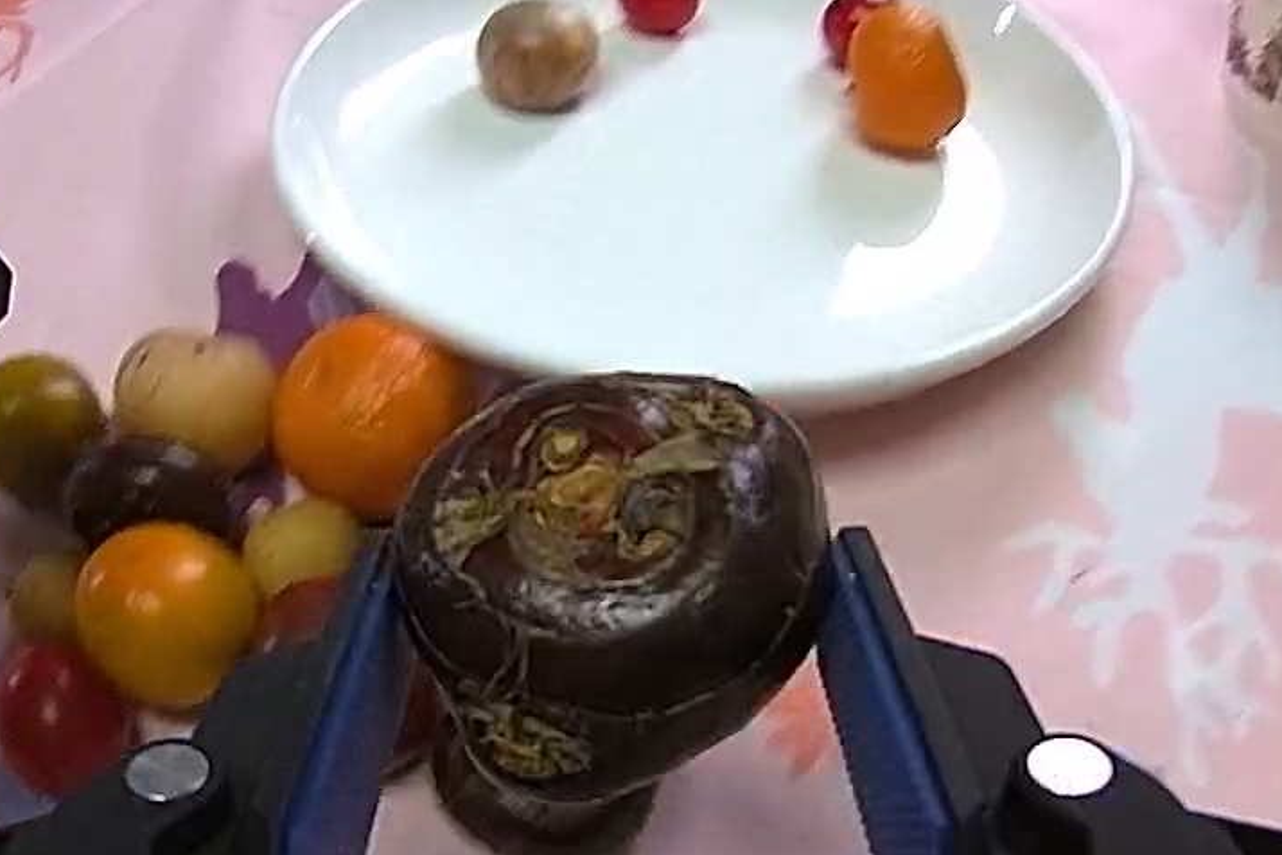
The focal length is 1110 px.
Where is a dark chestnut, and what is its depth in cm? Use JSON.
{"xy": [607, 555], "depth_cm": 10.4}
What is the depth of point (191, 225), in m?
0.332
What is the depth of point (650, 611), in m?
0.100
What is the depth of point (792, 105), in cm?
36.5
